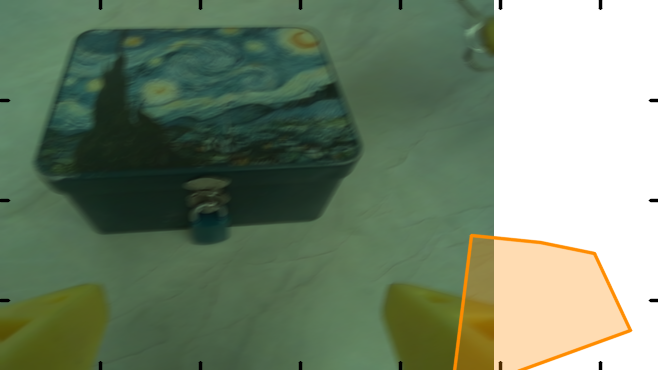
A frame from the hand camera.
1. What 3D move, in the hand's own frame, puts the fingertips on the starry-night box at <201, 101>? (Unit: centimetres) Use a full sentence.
The fingertips will meet the starry-night box at <201, 101> after a gripper-frame move of 2.5 centimetres left, 3.9 centimetres up and 11.6 centimetres forward.
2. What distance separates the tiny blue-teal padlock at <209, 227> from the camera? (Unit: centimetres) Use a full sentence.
The camera is separated from the tiny blue-teal padlock at <209, 227> by 19.3 centimetres.
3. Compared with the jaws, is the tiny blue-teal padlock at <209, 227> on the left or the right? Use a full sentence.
The tiny blue-teal padlock at <209, 227> lies to the gripper's left.
